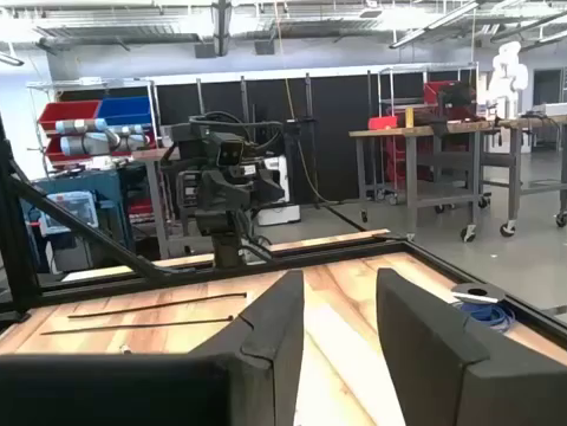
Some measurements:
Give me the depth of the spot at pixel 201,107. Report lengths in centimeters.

438.7 centimeters.

